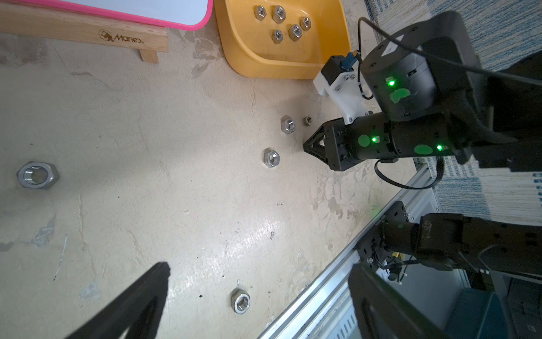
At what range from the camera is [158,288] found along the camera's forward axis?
8.3 centimetres

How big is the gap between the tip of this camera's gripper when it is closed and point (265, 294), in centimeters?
23.5

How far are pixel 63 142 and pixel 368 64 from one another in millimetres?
318

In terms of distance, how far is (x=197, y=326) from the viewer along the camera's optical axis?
0.782 ft

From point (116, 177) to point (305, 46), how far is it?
38.1cm

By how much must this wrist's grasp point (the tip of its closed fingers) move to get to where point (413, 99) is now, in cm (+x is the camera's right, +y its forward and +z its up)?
(13.0, 6.7, 10.3)

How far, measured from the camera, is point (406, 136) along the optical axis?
205 millimetres

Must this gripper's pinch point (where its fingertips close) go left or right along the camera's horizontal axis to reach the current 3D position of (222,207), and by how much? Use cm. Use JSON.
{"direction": "left", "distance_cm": 5.7}

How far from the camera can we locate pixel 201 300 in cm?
24.4

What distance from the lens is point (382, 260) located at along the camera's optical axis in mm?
409

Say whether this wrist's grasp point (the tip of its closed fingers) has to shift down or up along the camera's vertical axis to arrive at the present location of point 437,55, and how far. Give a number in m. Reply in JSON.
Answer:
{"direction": "up", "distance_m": 0.127}

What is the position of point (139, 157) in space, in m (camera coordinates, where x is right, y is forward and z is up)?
(-0.148, 0.229, 0.008)

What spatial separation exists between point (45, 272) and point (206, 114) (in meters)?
0.227

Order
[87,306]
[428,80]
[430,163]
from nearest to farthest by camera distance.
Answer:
[428,80]
[87,306]
[430,163]

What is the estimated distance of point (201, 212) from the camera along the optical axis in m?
0.255

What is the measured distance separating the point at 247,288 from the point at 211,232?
0.096 meters

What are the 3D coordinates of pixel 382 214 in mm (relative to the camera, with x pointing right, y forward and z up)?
(285, 449, -111)

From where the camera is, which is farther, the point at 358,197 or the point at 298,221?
the point at 358,197

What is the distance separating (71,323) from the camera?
0.186 m

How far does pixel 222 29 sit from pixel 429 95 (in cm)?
25.3

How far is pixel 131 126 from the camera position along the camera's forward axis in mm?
228

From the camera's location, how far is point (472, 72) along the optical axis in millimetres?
138

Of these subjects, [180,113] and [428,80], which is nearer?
[428,80]

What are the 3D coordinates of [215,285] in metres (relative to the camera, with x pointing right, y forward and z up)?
(-0.063, 0.254, -0.152)

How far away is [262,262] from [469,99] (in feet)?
0.935

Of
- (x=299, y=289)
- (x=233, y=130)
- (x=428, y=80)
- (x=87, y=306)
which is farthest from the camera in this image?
(x=299, y=289)
